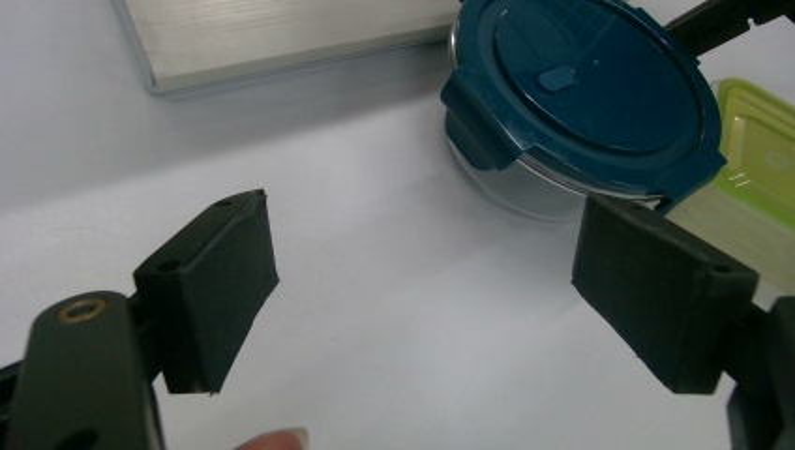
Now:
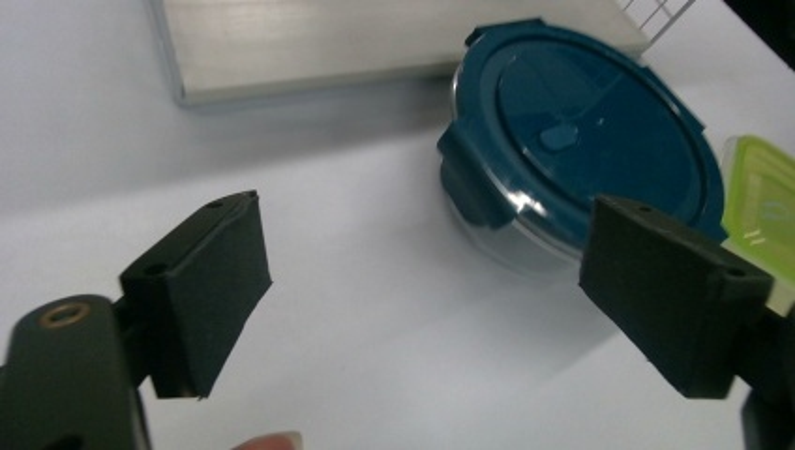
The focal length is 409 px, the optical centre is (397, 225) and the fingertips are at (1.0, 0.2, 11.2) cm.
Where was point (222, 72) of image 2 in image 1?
[193, 56]
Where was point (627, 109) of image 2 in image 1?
[620, 50]
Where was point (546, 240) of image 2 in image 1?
[551, 178]
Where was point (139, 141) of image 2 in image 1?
[115, 133]
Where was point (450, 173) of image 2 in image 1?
[455, 121]
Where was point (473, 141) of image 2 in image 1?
[474, 87]
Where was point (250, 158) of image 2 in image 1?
[239, 139]
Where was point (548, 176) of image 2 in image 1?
[549, 115]
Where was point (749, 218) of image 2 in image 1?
[733, 161]
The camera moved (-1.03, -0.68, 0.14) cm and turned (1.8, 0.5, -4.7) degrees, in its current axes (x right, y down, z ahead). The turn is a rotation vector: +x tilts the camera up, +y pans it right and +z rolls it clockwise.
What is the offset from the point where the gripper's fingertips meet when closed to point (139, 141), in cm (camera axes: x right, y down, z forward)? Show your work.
Match in image 1: (115, 133)
Lens distortion: small
With the camera's turn undone = (115, 133) rotated by (-1.8, -0.5, 4.7) degrees = (120, 123)
Disparity in x = 120 - 139 = -19 px
Pixels from centre = 120 - 397 = -277 px
Depth = (focal length * move right - pixels from centre * move ahead) / disparity = (409 * (-1.03) - (-277) * 0.14) / (-19) = (-421.27 - (-38.78)) / (-19) = -382.49 / (-19) = 20.1 cm
Right of the camera = (x - centre x) * depth / focal length = (139 - 397) * 20.1 / 409 = -12.7 cm
Down from the camera = (y - centre y) * depth / focal length = (141 - 225) * 20.1 / 409 = -4.1 cm
Offset = (right, down, depth) - fingertips = (-12.7, -4.1, 20.1) - (1.0, 0.2, 11.2) = (-13.7, -4.3, 8.9) cm
Would closing now pinch that exact spot? no
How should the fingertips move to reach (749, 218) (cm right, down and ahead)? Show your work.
Match in image 1: (733, 161)
Lens distortion: small
With the camera's turn undone = (733, 161) rotated by (-1.8, -0.5, 4.7) degrees = (729, 202)
Disparity in x = 729 - 749 = -20 px
Pixels from centre = 729 - 397 = 332 px
Depth = (focal length * move right - pixels from centre * move ahead) / disparity = (409 * (-1.03) - 332 * 0.14) / (-20) = (-421.27 - 46.48) / (-20) = -467.75 / (-20) = 23.4 cm
Right of the camera: about 20.4 cm
Down from the camera: about -0.4 cm
Offset = (right, down, depth) - fingertips = (20.4, -0.4, 23.4) - (1.0, 0.2, 11.2) = (19.4, -0.6, 12.2) cm
Would closing now pinch that exact spot? no
